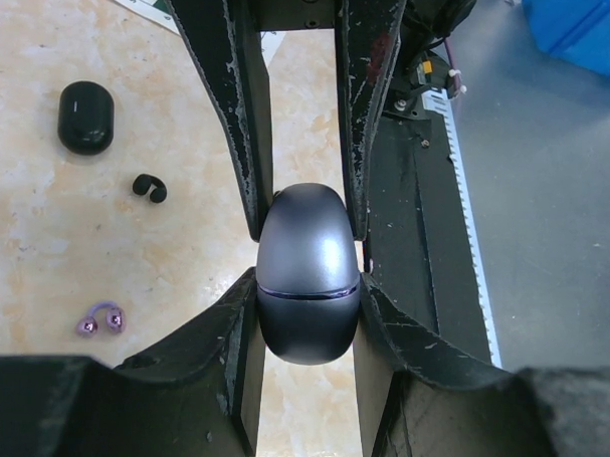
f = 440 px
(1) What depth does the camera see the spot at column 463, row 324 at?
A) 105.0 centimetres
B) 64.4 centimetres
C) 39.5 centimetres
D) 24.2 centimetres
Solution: C)
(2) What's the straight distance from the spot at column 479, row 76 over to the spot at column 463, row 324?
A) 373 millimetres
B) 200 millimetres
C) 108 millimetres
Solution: A)
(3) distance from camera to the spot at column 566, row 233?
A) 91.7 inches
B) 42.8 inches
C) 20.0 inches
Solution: C)
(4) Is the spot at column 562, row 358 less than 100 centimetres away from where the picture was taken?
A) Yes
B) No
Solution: A)
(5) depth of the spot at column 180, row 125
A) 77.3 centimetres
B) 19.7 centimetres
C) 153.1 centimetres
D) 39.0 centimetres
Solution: D)
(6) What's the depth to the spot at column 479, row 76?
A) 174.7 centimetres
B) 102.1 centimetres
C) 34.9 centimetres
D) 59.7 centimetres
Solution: D)
